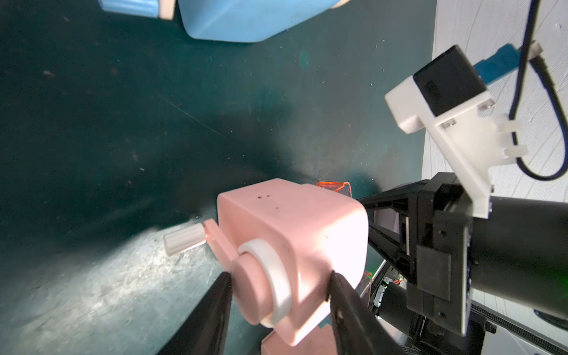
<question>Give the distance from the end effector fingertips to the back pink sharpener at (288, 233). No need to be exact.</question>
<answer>3 cm</answer>
